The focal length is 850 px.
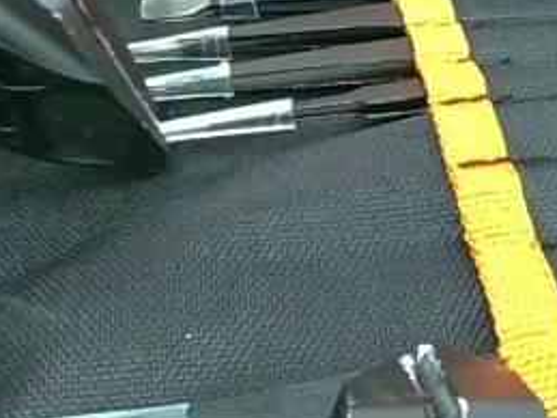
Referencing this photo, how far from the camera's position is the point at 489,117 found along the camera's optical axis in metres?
0.14

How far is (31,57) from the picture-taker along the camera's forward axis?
0.422 feet

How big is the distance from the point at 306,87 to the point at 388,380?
83 millimetres

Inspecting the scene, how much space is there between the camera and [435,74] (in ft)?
0.50

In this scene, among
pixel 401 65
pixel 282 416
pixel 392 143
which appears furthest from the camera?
pixel 401 65

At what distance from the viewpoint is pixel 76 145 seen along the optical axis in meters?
0.14

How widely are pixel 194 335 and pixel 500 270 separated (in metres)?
0.04

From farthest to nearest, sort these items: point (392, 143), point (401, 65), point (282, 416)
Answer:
point (401, 65) > point (392, 143) > point (282, 416)

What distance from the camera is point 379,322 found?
0.12 metres

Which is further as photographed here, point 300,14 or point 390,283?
point 300,14

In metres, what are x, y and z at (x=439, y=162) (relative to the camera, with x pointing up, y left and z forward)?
(0.007, -0.026, 0.136)

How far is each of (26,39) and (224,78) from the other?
0.143 ft

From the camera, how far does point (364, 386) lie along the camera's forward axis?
8.7 cm

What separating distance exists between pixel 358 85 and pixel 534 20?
0.121 feet

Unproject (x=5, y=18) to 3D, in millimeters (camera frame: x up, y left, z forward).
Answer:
(26, 38, 127)

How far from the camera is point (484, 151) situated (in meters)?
0.14

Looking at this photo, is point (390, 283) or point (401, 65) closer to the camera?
point (390, 283)

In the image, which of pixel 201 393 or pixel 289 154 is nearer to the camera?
pixel 201 393

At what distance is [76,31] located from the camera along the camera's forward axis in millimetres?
133

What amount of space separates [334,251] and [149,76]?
0.202ft

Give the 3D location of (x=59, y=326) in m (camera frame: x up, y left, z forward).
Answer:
(-0.017, 0.031, 0.123)

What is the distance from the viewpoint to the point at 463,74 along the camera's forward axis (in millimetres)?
150

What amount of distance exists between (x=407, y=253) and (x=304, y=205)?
1.9 cm
